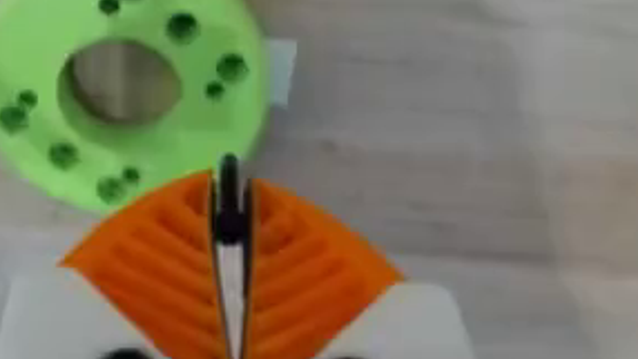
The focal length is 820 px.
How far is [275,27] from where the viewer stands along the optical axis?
0.834 ft

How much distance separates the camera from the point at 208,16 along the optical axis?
0.229 metres

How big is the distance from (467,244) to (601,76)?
7.4cm

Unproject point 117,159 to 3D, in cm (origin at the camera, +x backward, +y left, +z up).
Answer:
(-25.0, 6.3, 0.6)

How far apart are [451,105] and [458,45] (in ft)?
0.069

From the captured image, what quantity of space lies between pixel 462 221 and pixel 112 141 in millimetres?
128

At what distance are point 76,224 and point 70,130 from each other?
53mm

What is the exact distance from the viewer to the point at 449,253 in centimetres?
30.7

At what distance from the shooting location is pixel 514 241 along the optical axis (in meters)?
0.308

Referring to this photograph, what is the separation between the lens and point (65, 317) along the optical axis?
0.145 m

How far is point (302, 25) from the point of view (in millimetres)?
255

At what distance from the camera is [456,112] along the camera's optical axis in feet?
0.910

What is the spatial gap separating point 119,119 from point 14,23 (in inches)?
1.99

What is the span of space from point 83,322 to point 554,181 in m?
0.196

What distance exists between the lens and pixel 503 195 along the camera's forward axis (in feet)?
0.973

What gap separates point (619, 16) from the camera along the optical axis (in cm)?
26.6

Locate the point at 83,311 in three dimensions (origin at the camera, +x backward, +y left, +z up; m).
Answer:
(-0.147, 0.043, -0.024)

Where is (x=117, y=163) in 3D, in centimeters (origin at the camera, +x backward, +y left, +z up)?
(-25.0, 6.3, 0.5)
